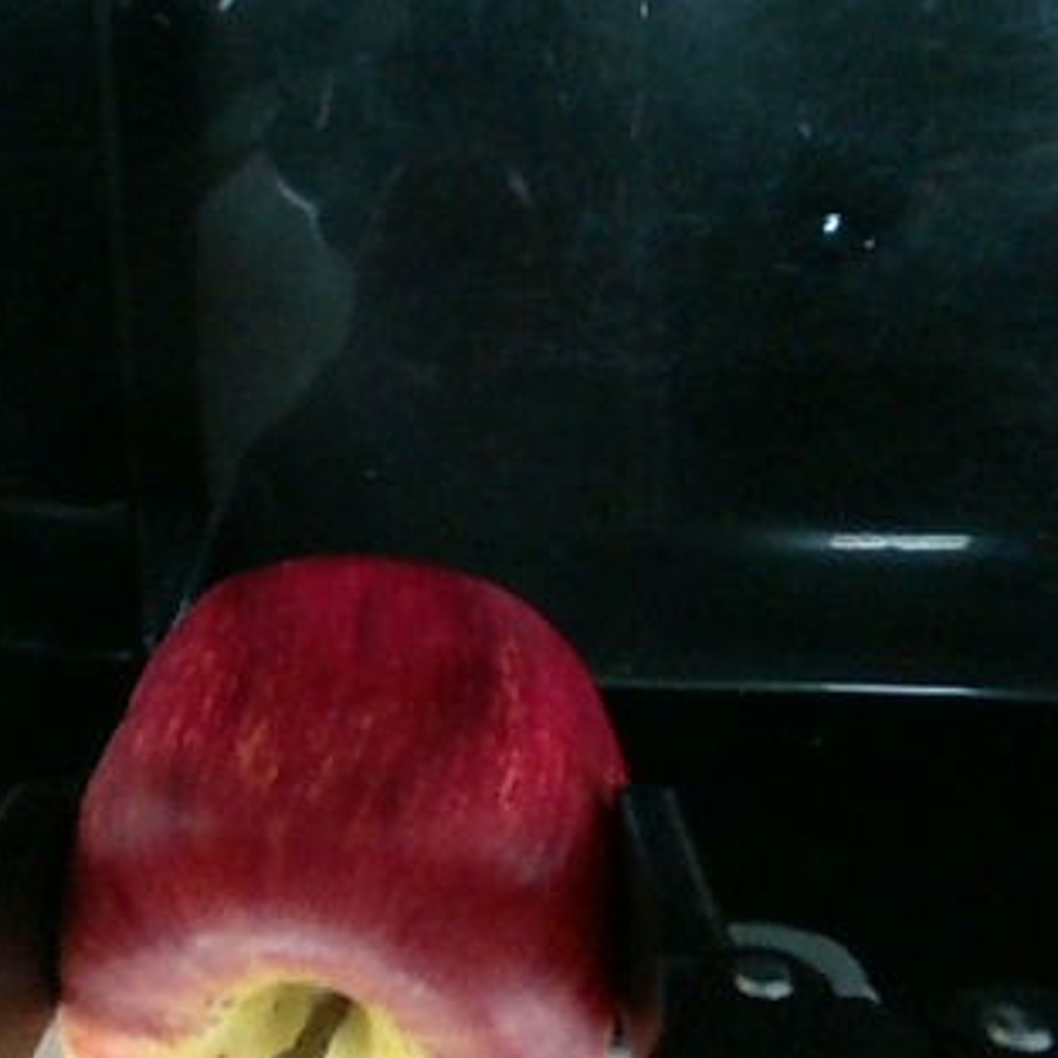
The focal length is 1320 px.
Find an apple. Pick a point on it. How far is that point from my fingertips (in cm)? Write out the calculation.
Where the fingertips would meet: at (342, 887), depth ≈ 16.4 cm
Apple: at (340, 985), depth ≈ 12.9 cm
Forward = object depth − fingertip depth = 12.9 − 16.4 = -3.5 cm
Right of the fingertips ≈ 0.2 cm
Down from the fingertips ≈ -0.3 cm
Straight-line distance = √(forward² + right² + down²) = √((-3.5)² + 0.2² + (-0.3)²) = 3.5 cm
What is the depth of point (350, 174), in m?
0.28
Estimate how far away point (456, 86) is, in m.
0.27
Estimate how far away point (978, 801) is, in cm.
28.3
